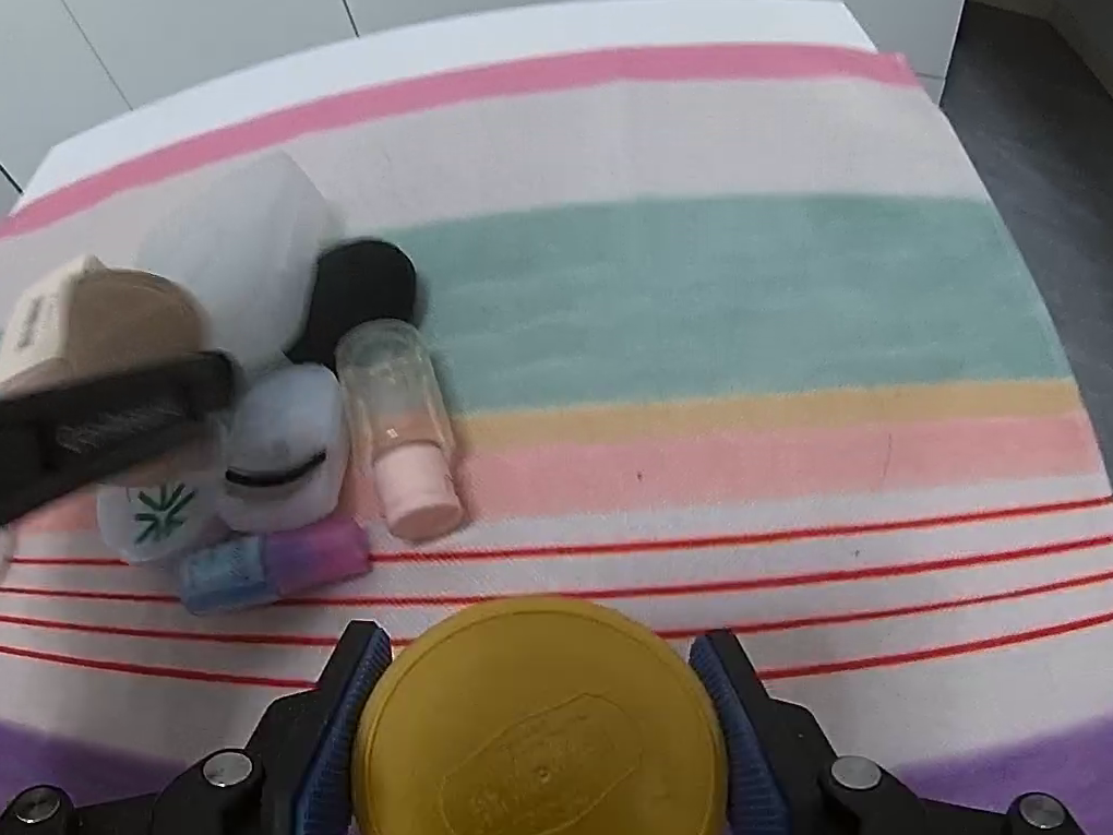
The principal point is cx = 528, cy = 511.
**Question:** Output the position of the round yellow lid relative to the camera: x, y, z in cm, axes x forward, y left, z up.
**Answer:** [8.7, -0.1, -4.2]

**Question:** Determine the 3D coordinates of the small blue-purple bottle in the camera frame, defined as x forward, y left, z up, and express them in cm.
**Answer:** [17.6, 7.1, -2.5]

